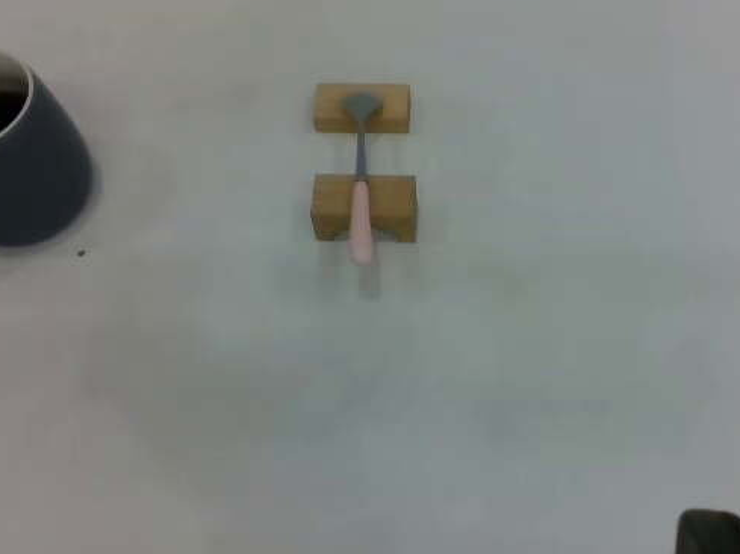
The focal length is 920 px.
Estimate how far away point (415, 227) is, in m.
0.543
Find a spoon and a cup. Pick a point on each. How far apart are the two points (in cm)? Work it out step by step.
Spoon: pixel (362, 194), depth ≈ 53.4 cm
Cup: pixel (12, 162), depth ≈ 49.9 cm
Offset across the image ≈ 18.5 cm
Depth offset = 53.4 - 49.9 = 3.5 cm
Straight-line distance = sqrt(offset across the image^2 + depth offset^2) = sqrt(18.5^2 + 3.5^2) = 18.8 cm
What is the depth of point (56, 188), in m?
0.533
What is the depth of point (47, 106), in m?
0.519
